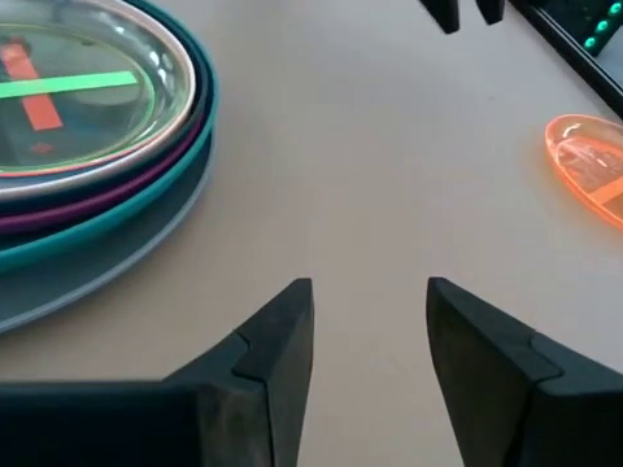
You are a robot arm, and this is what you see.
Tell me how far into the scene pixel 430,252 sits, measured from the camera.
25.5 centimetres

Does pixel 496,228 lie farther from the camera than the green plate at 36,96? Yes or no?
yes

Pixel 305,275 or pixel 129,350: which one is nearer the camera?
pixel 129,350

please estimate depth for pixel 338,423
17.9 centimetres

